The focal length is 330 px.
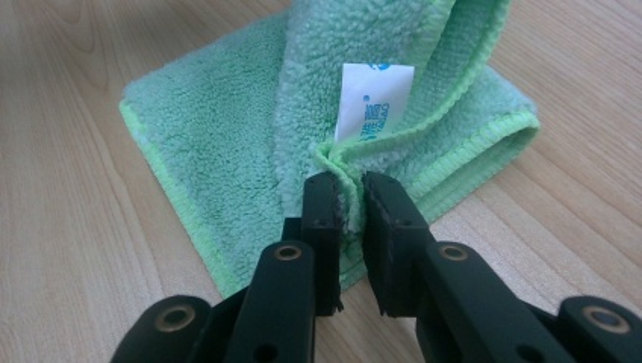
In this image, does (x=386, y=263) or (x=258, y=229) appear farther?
(x=258, y=229)

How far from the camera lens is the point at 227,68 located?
0.439 ft

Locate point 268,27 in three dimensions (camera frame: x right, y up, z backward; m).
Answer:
(-0.023, 0.067, -0.144)

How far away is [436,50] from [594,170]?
0.241 feet

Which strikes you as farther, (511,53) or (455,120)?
(511,53)

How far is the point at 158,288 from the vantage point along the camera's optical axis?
0.12 metres

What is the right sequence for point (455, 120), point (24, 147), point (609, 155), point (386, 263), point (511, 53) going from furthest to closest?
point (24, 147), point (511, 53), point (609, 155), point (455, 120), point (386, 263)

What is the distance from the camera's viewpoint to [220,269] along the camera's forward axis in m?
0.10

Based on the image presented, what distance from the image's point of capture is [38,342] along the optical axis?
0.402ft

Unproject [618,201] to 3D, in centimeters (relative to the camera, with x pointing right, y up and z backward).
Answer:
(9.9, -0.7, -10.9)

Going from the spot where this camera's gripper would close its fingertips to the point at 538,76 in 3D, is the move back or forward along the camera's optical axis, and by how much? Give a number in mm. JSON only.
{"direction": "forward", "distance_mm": 24}

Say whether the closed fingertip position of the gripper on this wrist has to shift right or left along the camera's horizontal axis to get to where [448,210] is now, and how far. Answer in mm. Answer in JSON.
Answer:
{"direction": "right", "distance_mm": 32}

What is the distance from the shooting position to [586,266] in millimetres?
102

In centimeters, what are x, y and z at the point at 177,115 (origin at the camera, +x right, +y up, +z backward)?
(-5.4, 2.5, -12.4)

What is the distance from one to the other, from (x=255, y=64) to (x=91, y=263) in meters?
0.11

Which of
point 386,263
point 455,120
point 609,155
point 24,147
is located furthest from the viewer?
point 24,147

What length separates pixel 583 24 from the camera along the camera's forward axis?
14.4 cm

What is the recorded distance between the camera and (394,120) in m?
0.10

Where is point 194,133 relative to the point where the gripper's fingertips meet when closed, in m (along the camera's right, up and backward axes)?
(-0.055, 0.024, -0.008)

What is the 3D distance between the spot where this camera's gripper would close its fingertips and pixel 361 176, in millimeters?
18

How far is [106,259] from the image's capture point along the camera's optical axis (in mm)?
133

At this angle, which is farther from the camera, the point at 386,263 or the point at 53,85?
the point at 53,85

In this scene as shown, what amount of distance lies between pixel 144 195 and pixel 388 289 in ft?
0.39

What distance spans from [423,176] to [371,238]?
0.073ft

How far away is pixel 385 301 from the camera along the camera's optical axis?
0.07 metres

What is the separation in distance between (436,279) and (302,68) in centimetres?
7.0
